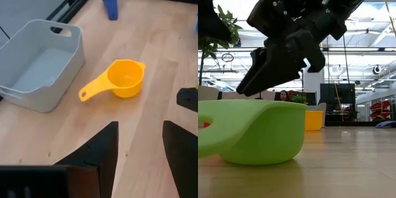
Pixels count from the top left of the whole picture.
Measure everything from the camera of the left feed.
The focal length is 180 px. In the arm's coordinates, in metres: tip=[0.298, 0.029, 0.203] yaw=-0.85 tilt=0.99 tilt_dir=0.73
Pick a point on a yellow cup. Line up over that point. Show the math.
Yellow cup: pixel (123, 80)
Where the gripper would land: (134, 193)
Gap right in the image ≈ -0.020 m
Gap up in the image ≈ 0.226 m
Image right, in the arm's axes = (cos(yaw), sin(yaw)) = (cos(-0.85), sin(-0.85)) = (0.660, -0.751)
Image up, in the arm's axes = (-sin(yaw), cos(yaw)) = (0.751, 0.660)
Move = gap right × image right + gap up × image up = -0.020 × (0.660, -0.751) + 0.226 × (0.751, 0.660) = (0.157, 0.164) m
New position = tip + move = (0.298, 0.029) + (0.157, 0.164) = (0.455, 0.193) m
Distance to move = √(0.157² + 0.164²) = 0.227 m
Already lined up (within 0.02 m)? 0.227 ≥ 0.02, so no
